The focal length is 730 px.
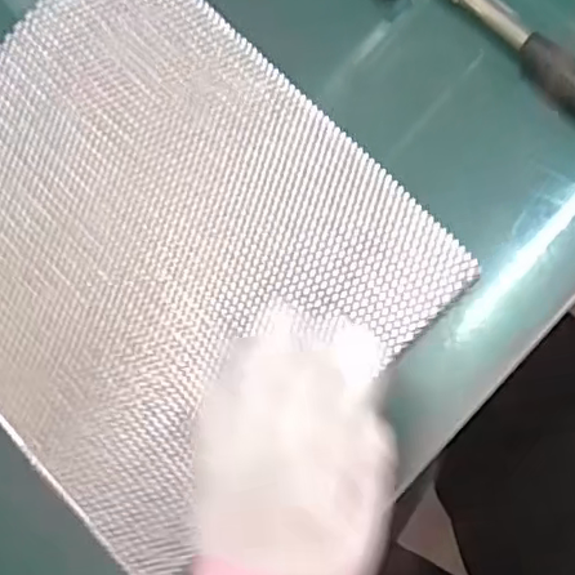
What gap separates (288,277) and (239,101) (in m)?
0.115

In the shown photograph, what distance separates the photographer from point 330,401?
1.065 ft

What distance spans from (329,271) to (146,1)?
0.716 feet

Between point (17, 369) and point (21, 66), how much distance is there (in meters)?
0.196

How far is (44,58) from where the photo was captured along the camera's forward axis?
1.771 ft

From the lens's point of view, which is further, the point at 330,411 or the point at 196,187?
the point at 196,187

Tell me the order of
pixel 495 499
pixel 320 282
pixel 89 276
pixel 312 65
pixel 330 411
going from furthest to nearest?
pixel 312 65, pixel 495 499, pixel 89 276, pixel 320 282, pixel 330 411

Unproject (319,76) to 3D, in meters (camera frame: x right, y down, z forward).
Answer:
(0.057, -0.307, 1.197)

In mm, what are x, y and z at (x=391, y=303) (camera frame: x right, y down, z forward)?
(61, 10, 427)

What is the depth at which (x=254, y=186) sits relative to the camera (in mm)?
479

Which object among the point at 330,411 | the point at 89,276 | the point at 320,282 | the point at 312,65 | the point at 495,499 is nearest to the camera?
the point at 330,411

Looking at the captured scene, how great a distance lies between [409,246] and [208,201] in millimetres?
134

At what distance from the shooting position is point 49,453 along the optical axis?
1.518ft

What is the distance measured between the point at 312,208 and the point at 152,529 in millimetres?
216

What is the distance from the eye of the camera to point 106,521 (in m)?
0.445

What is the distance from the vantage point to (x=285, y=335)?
34.1cm

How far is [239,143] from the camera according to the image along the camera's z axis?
1.601 feet

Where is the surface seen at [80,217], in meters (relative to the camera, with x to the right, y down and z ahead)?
(-0.126, -0.039, 0.507)

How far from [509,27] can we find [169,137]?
21.7 centimetres

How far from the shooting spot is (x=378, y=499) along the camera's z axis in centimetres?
33.7

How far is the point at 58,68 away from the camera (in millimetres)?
536

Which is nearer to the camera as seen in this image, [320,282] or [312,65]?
[320,282]

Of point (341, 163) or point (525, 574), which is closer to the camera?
point (341, 163)
